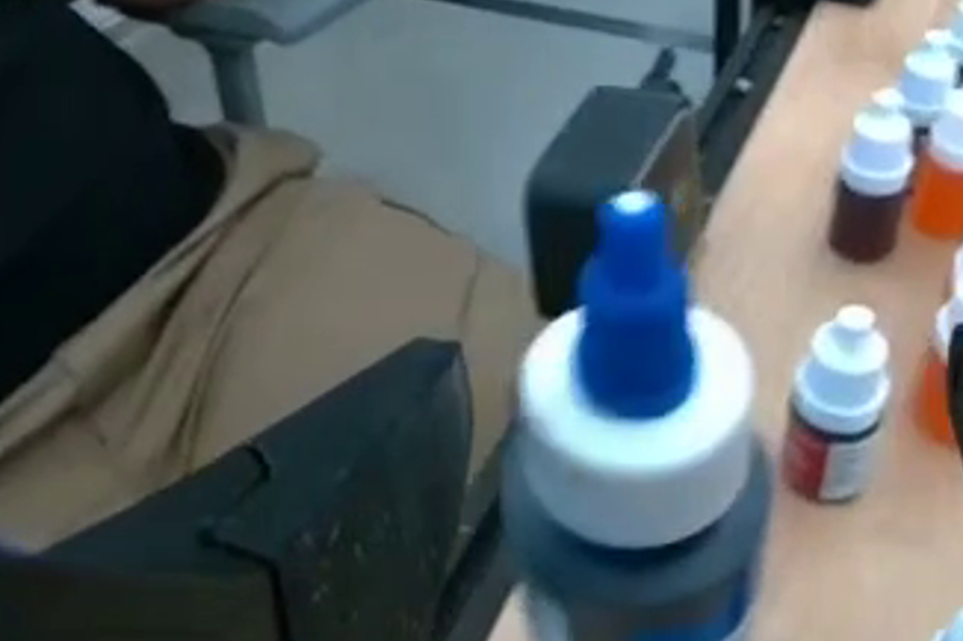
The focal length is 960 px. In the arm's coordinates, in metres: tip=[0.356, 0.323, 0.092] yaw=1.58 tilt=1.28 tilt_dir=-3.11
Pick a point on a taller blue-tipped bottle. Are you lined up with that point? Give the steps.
Taller blue-tipped bottle: at (639, 485)
Spot straight below the gripper: (714, 362)
Error right in the picture: about -0.009 m
Error up in the picture: about -0.012 m
Picture right, in the arm's axes = (cos(yaw), sin(yaw)) = (cos(1.58), sin(1.58)) = (-0.009, 1.000)
Picture up, in the arm's axes = (-sin(yaw), cos(yaw)) = (-1.000, -0.009)
Move = error right * picture right + error up * picture up = -0.009 * (-0.009, 1.000) + (-0.012) * (-1.000, -0.009) = (0.012, -0.009) m
Target = tip + move = (0.356, 0.323) + (0.012, -0.009) = (0.368, 0.314) m
Distance to move = sqrt(0.012^2 + (-0.009)^2) = 0.015 m
Lined up (within 0.02 m)? 0.015 < 0.02, so yes
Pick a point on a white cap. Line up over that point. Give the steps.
White cap: at (843, 382)
Spot straight below the gripper: (714, 362)
Error right in the picture: about 0.027 m
Error up in the picture: about 0.049 m (as if seen from straight overhead; perspective puts the point's pixel below the landing spot)
Picture right, in the arm's axes = (cos(yaw), sin(yaw)) = (cos(1.58), sin(1.58)) = (-0.009, 1.000)
Picture up, in the arm's axes = (-sin(yaw), cos(yaw)) = (-1.000, -0.009)
Move = error right * picture right + error up * picture up = 0.027 * (-0.009, 1.000) + 0.049 * (-1.000, -0.009) = (-0.049, 0.027) m
Target = tip + move = (0.356, 0.323) + (-0.049, 0.027) = (0.307, 0.350) m
Distance to move = sqrt((-0.049)^2 + 0.027^2) = 0.056 m
Lined up already (within 0.02 m)? 0.056 >= 0.02, so no
